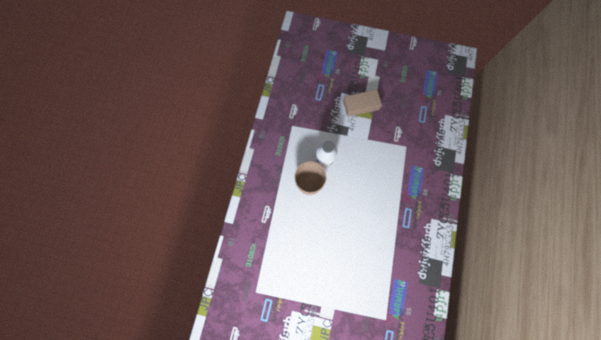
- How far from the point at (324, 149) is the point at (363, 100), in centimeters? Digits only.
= 25
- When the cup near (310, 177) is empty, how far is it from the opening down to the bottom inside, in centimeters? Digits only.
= 8
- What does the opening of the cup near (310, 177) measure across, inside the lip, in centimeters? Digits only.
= 8
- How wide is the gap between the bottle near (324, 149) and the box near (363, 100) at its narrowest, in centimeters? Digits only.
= 13
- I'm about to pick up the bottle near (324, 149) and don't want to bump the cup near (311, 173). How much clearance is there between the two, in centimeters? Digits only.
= 1
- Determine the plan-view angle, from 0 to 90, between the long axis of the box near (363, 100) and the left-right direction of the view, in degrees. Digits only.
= 13
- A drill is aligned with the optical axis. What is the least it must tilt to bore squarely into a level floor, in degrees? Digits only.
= 14
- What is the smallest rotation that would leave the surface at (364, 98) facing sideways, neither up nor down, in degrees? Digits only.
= 90
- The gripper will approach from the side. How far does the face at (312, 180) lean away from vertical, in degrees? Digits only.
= 90
